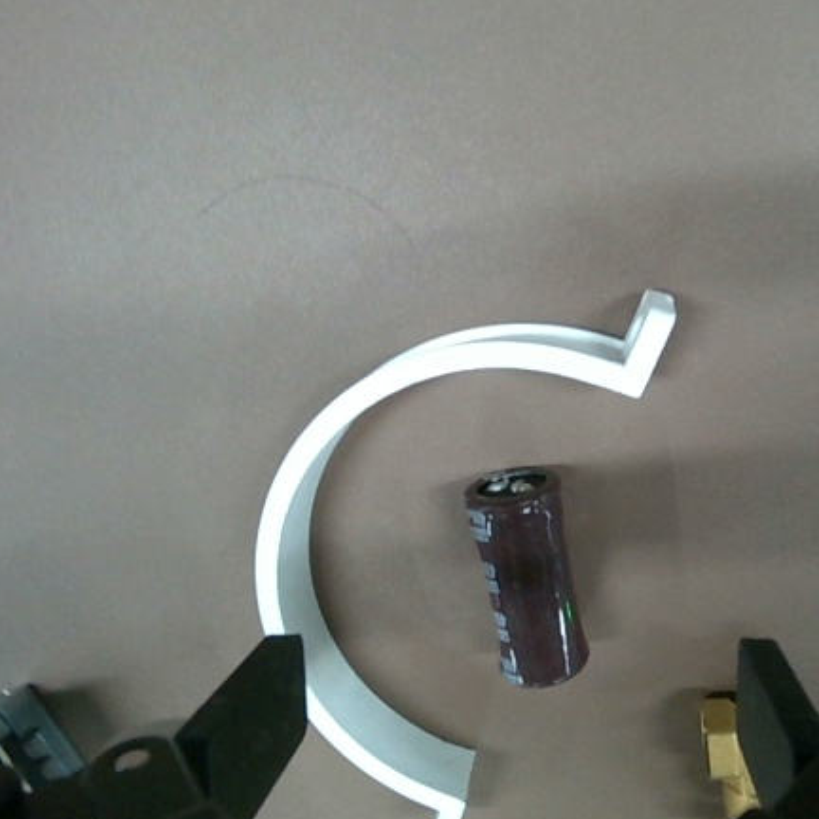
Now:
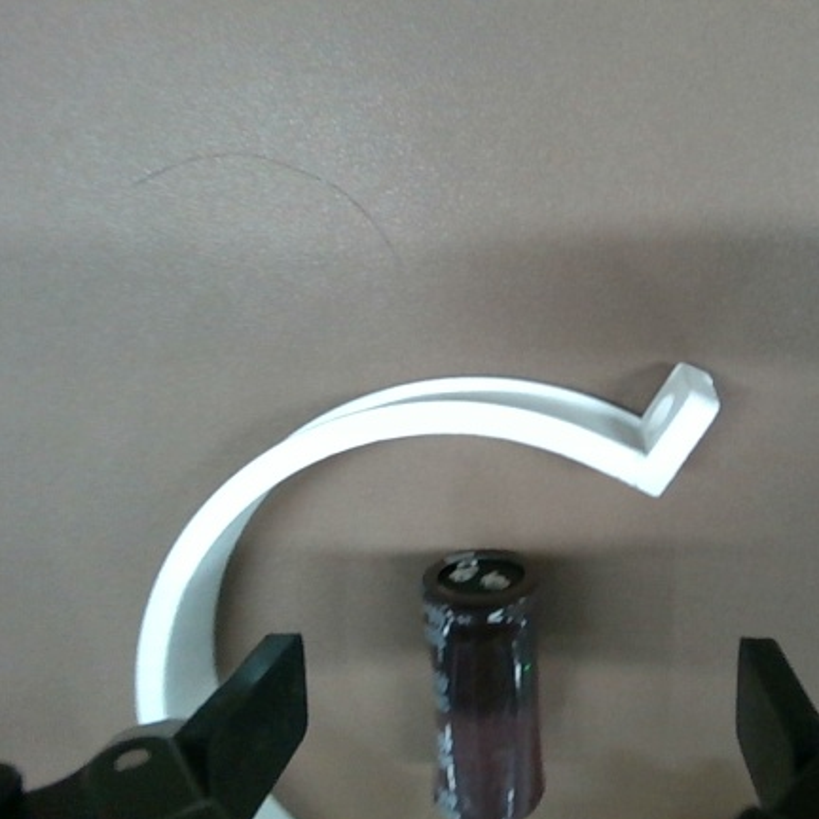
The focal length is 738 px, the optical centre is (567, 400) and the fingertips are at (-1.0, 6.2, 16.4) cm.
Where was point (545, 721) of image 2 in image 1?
[583, 600]
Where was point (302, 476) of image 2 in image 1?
[361, 425]
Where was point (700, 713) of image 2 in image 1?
[713, 585]
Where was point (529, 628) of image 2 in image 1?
[555, 521]
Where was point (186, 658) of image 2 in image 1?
[293, 582]
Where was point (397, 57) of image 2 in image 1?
[385, 79]
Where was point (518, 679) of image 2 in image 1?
[550, 561]
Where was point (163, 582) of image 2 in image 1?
[265, 524]
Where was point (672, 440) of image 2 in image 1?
[642, 349]
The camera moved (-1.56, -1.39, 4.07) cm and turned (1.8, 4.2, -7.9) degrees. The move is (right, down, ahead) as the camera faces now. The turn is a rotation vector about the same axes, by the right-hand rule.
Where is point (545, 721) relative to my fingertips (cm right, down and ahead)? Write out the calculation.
Match in image 1: (583, 600)
Lens distortion: small
With the camera's turn undone = (583, 600) rotated by (-1.8, -4.2, 7.9) degrees = (499, 622)
Shift in y = 622 - 721 = -99 px
Pixels from centre = 622 - 400 = 222 px
Depth = (focal length * move down - pixels from centre * move ahead) / shift = (738 * (-1.39) - 222 * 4.07) / (-99) = (-1025.82 - 903.54) / (-99) = -1929.36 / (-99) = 19.5 cm
Right of the camera = (x - centre x) * depth / focal length = (545 - 567) * 19.5 / 738 = -0.6 cm
Down from the camera = (y - centre y) * depth / focal length = (721 - 400) * 19.5 / 738 = 8.5 cm
Offset = (right, down, depth) - fingertips = (-0.6, 8.5, 19.5) - (-1.0, 6.2, 16.4) = (0.4, 2.3, 3.1) cm
Between the fingers? no
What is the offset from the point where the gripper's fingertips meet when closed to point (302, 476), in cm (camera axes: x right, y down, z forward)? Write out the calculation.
Match in image 1: (361, 425)
Lens distortion: small
With the camera's turn undone = (361, 425) rotated by (-1.8, -4.2, 7.9) degrees = (298, 416)
Shift in y = 416 - 476 = -60 px
Pixels from centre = 416 - 400 = 16 px
Depth = (focal length * move down - pixels from centre * move ahead) / shift = (738 * (-1.39) - 16 * 4.07) / (-60) = (-1025.82 - 65.12) / (-60) = -1090.94 / (-60) = 18.2 cm
Right of the camera = (x - centre x) * depth / focal length = (302 - 567) * 18.2 / 738 = -6.5 cm
Down from the camera = (y - centre y) * depth / focal length = (476 - 400) * 18.2 / 738 = 1.9 cm
Offset = (right, down, depth) - fingertips = (-6.5, 1.9, 18.2) - (-1.0, 6.2, 16.4) = (-5.5, -4.3, 1.8) cm
Between the fingers? no
